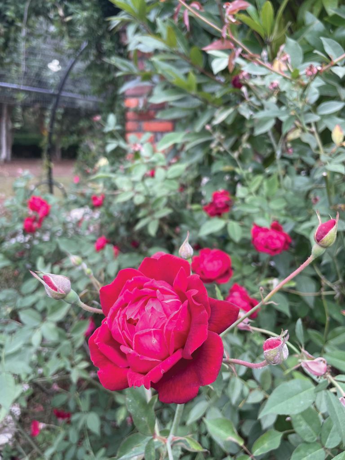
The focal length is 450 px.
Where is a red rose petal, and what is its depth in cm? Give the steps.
Location: (192, 373)
Edge pixels: (161, 401), (222, 343)
Apparent size = sqrt((222 - 161)^2 + (401 - 343)^2) = 84 px
Actual size ≈ 4.8 cm
Distance from the camera = focal length * actual size / apparent size = 450 * 4.8 / 84 = 25.7 cm
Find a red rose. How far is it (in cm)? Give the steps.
Location: (160, 329)
Edge pixels: (160, 400), (170, 255)
Apparent size = sqrt((170 - 160)^2 + (400 - 255)^2) = 145 px
Actual size ≈ 8.5 cm
Distance from the camera = focal length * actual size / apparent size = 450 * 8.5 / 145 = 26.4 cm
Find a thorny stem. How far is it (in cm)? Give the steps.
Location: (273, 292)
Edge pixels: (223, 336), (312, 255)
Apparent size = sqrt((312 - 223)^2 + (336 - 255)^2) = 120 px
Actual size ≈ 7.8 cm
Distance from the camera = focal length * actual size / apparent size = 450 * 7.8 / 120 = 29.2 cm
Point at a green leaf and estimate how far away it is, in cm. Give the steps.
Location: (289, 398)
Edge pixels: (259, 415), (313, 387)
Apparent size = sqrt((313 - 259)^2 + (415 - 387)^2) = 61 px
Actual size ≈ 4.5 cm
Distance from the camera = focal length * actual size / apparent size = 450 * 4.5 / 61 = 33.2 cm
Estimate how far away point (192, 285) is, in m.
0.268
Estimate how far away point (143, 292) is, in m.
0.268
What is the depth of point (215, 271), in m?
0.475
